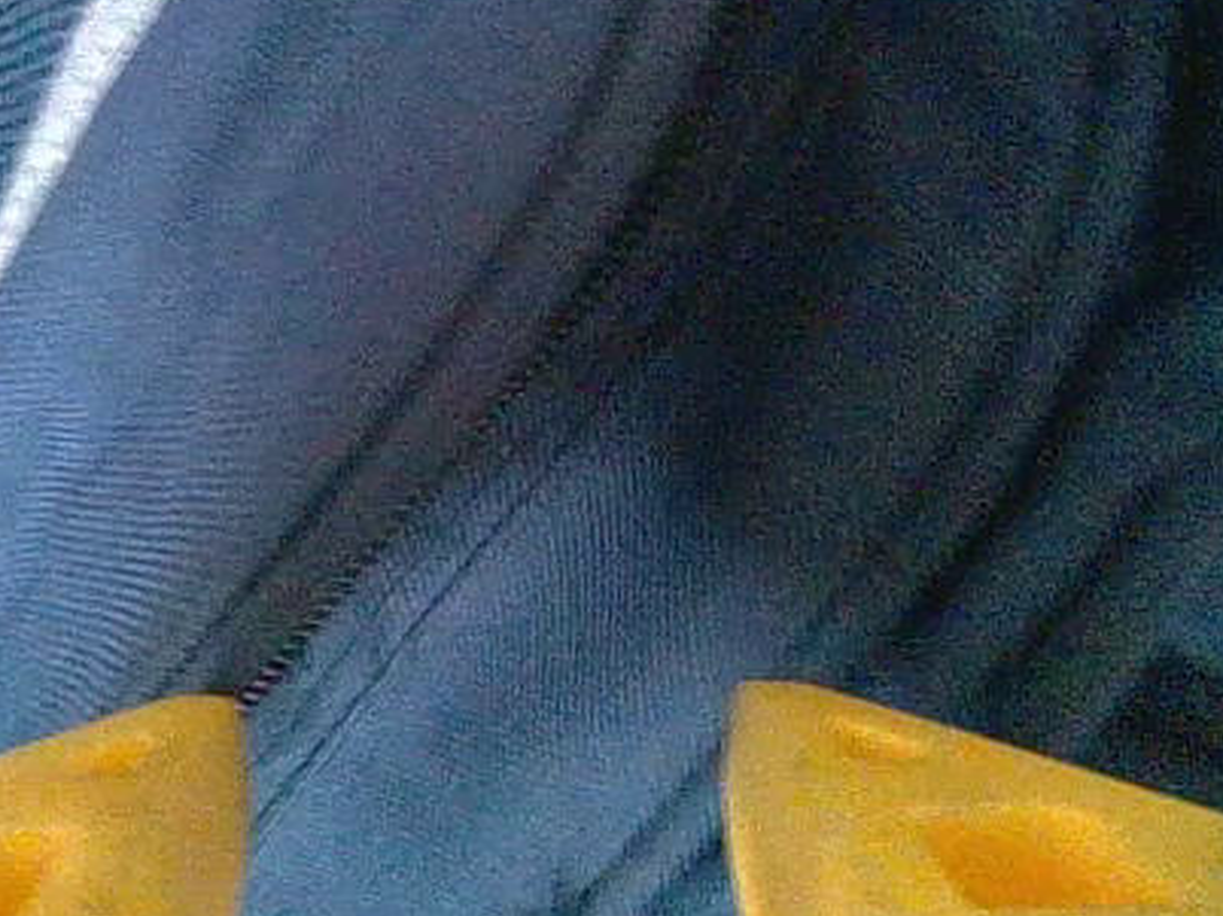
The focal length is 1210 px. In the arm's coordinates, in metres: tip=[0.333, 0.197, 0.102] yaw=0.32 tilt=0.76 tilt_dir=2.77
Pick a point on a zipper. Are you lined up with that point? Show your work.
Zipper: at (278, 667)
Spot straight below the gripper: (618, 677)
Error right in the picture ~ -0.040 m
Error up in the picture ~ -0.005 m
Picture right, in the arm's axes = (cos(yaw), sin(yaw)) = (cos(0.32), sin(0.32)) = (0.949, 0.315)
Picture up, in the arm's axes = (-sin(yaw), cos(yaw)) = (-0.315, 0.949)
Move = error right * picture right + error up * picture up = -0.040 * (0.949, 0.315) + (-0.005) * (-0.315, 0.949) = (-0.036, -0.017) m
New position = tip + move = (0.333, 0.197) + (-0.036, -0.017) = (0.297, 0.180) m
Distance to move = sqrt((-0.036)**2 + (-0.017)**2) = 0.040 m
Lined up (within 0.02 m)? 0.040 >= 0.02, so no
